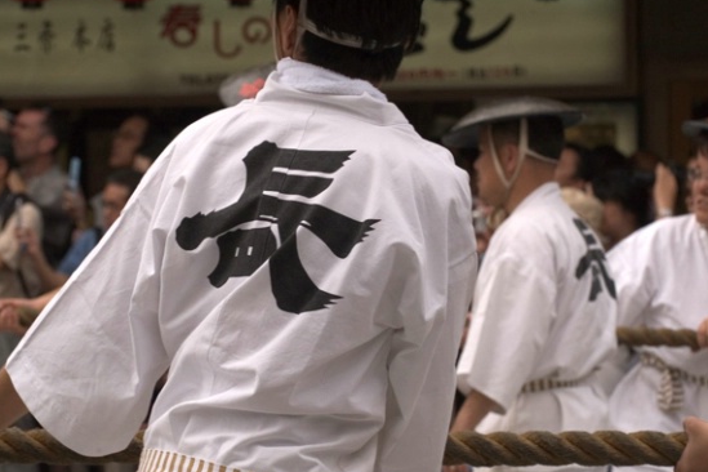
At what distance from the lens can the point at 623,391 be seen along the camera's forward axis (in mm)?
11108

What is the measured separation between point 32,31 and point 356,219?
17395 millimetres

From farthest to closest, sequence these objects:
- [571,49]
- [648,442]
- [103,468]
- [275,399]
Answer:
[571,49], [103,468], [648,442], [275,399]

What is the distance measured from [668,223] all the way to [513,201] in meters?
1.12

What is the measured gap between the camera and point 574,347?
965 cm

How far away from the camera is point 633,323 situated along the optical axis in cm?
1110

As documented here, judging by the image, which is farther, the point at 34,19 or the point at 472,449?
the point at 34,19

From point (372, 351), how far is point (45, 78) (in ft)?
56.7

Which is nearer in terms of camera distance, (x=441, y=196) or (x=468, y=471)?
(x=441, y=196)

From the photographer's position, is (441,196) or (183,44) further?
(183,44)

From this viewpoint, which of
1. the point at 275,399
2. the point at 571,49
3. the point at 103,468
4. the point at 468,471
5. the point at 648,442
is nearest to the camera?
the point at 275,399

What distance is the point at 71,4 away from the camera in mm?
21953

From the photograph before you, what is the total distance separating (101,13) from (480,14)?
280 cm

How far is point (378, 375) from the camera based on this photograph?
4970 millimetres

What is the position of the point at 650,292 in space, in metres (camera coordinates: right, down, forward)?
(1.07, 0.20, 10.97)

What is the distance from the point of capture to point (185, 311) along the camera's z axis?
4.88 meters

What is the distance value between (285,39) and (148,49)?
16826mm

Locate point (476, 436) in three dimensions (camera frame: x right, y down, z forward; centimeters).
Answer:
(26, 43, 651)

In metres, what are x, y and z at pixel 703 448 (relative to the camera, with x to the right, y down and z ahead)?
(0.66, 0.40, 5.72)

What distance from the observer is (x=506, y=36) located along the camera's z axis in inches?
834

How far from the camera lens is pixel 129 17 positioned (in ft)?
72.1

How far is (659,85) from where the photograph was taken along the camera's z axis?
830 inches

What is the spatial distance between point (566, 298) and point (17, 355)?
4.73 meters
